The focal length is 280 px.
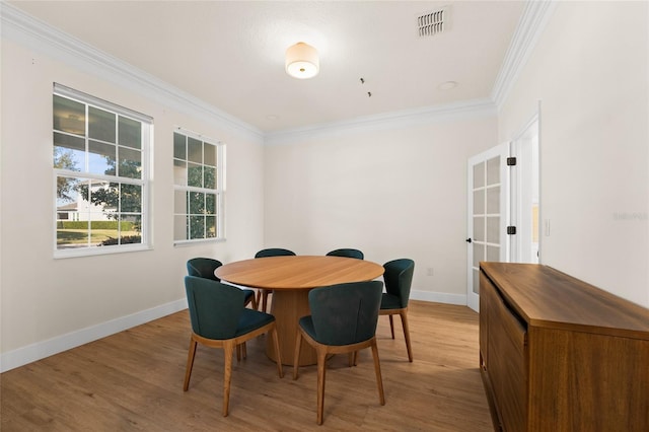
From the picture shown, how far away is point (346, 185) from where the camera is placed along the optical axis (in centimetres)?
470

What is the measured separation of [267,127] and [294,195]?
1.29 metres

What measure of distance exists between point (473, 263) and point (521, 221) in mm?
1060

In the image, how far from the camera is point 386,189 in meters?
4.42

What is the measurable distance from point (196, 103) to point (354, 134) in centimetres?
238

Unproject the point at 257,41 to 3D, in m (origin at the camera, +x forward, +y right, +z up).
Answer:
(2.52, -0.60, 1.57)

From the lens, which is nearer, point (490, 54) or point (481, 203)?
point (490, 54)

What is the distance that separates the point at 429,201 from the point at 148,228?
12.3ft

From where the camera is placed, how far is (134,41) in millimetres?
2578

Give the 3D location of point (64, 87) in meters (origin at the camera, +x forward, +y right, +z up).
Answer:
(2.61, -2.41, 1.19)

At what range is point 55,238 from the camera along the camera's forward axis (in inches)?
101

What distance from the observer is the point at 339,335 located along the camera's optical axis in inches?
68.6

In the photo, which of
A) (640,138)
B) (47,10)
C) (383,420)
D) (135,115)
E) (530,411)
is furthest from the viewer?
(135,115)

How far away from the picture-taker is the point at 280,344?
237 cm

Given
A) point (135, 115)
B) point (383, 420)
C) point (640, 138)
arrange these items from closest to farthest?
point (640, 138) < point (383, 420) < point (135, 115)

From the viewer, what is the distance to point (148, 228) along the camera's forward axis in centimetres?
338

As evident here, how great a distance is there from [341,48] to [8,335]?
3.69 metres

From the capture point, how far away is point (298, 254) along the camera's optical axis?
16.7 feet

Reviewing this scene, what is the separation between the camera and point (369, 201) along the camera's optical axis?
4.53 meters

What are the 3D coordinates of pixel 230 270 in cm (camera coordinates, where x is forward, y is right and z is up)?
(245, -81, -47)

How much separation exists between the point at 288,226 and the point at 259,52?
3036mm

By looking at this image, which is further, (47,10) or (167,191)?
(167,191)

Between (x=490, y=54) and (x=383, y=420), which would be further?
(x=490, y=54)
